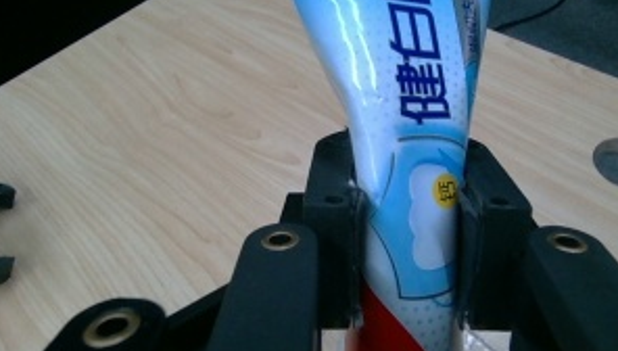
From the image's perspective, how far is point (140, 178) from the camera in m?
0.40

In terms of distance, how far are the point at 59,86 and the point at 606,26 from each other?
1.42 meters

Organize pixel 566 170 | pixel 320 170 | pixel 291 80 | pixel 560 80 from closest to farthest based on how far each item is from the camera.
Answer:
pixel 320 170 < pixel 566 170 < pixel 560 80 < pixel 291 80

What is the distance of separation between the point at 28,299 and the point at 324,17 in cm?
35.9

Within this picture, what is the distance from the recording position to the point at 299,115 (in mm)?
410

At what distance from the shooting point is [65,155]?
1.441 ft

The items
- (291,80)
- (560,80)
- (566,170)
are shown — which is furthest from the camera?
(291,80)

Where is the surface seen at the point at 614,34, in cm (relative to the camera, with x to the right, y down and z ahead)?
(90.0, -41.5, 122.2)

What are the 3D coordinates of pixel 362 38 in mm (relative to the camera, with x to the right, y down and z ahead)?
(10, -25, 82)

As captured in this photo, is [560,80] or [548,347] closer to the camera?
[548,347]

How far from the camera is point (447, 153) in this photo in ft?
0.27

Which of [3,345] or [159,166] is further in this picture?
[159,166]

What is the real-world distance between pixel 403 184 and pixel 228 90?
1.268 feet

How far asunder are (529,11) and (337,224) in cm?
154.6

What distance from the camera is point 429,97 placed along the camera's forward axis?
0.08 metres

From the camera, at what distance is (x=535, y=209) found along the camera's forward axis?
30.9 centimetres

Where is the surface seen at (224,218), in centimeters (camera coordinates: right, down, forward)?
(-6.4, 3.2, 36.1)

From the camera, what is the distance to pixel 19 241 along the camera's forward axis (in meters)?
0.39

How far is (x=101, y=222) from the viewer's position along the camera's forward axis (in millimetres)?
383

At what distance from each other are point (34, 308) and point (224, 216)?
0.475 feet

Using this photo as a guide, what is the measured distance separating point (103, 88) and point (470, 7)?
0.47 meters

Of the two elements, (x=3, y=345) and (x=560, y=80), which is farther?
(x=560, y=80)

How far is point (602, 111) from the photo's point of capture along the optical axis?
0.35 meters
